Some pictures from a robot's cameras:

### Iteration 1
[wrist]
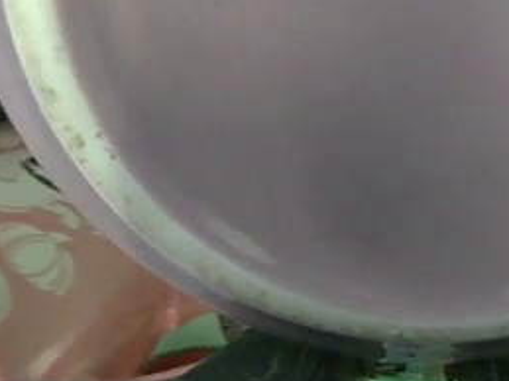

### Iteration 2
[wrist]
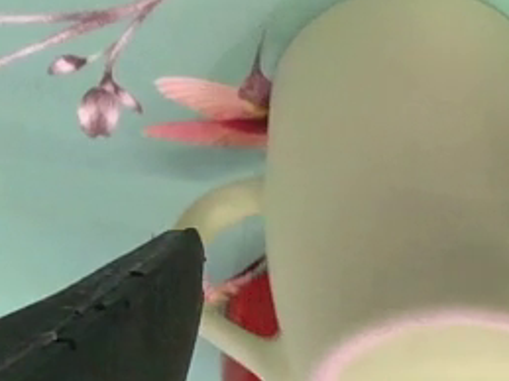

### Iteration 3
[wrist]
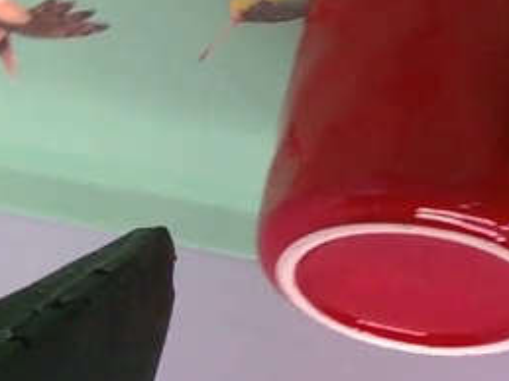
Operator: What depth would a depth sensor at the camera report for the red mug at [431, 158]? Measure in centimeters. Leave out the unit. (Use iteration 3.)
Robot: 17.4
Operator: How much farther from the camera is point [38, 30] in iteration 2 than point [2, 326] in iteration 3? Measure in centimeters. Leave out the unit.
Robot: 14.2
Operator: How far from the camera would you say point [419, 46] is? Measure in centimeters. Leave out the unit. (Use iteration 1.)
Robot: 8.4
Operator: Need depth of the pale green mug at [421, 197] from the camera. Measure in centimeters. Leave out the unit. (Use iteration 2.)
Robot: 17.8
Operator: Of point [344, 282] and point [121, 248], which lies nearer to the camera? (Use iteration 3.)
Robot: point [121, 248]
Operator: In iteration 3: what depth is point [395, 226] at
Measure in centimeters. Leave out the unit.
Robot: 17.7
